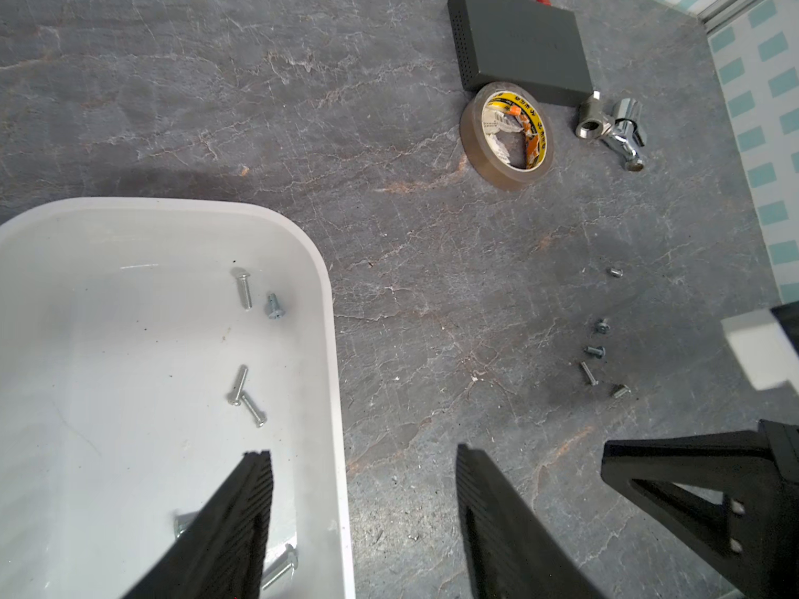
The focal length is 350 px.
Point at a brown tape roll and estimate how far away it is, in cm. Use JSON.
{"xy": [506, 102], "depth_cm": 35.5}
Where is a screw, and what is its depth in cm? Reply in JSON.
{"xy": [244, 396], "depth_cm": 22.7}
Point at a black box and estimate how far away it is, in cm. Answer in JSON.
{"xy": [517, 38], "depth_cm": 35.9}
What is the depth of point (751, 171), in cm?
56.7
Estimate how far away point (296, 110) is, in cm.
28.6
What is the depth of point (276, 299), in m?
0.247
